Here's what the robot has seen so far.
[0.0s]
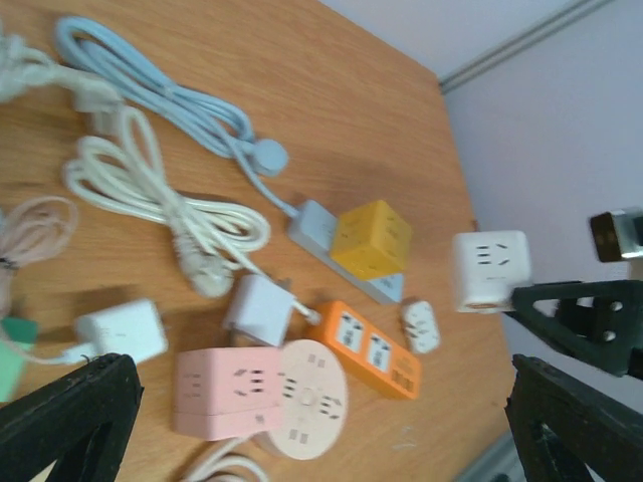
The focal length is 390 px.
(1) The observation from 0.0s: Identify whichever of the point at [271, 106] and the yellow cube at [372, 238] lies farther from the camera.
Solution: It would be the point at [271, 106].
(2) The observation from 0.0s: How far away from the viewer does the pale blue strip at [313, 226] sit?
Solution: Its depth is about 41.4 cm.
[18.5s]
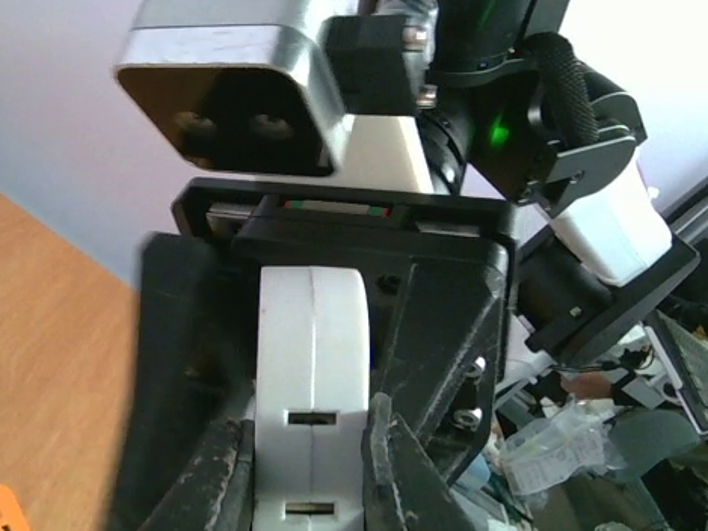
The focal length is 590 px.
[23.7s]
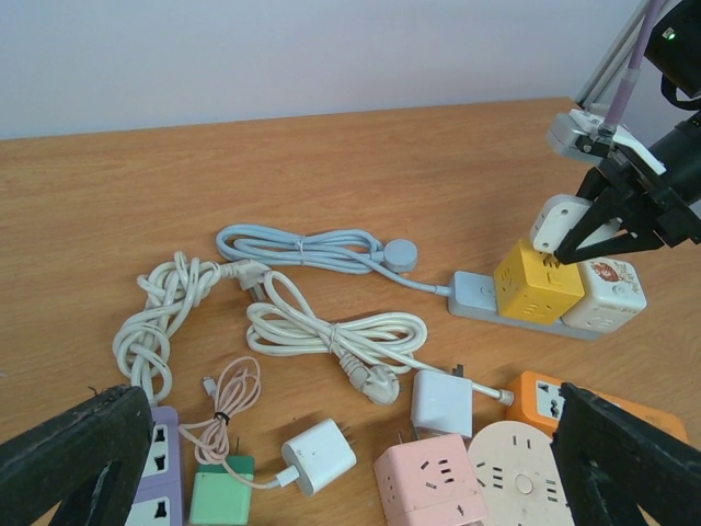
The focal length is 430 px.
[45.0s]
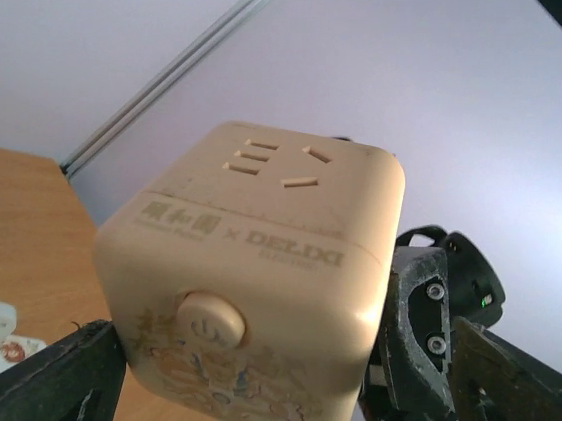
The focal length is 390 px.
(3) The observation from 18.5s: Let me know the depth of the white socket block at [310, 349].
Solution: I'd say 8.6 cm.
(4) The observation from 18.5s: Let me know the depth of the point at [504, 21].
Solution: 18.7 cm.
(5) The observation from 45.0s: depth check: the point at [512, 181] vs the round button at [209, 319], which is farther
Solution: I'd go with the point at [512, 181].
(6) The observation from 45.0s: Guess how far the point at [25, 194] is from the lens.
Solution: Roughly 69.2 cm.
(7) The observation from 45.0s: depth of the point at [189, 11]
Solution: 71.7 cm or so.
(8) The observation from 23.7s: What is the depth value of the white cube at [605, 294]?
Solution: Maybe 40.2 cm.
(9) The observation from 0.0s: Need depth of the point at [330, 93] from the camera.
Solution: 54.8 cm or so.
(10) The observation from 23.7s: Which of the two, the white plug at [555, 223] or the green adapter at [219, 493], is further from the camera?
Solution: The white plug is deeper.
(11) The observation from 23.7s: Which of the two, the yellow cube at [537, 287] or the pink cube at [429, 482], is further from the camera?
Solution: The yellow cube is the farther one.
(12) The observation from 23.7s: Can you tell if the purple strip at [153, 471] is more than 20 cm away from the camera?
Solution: yes
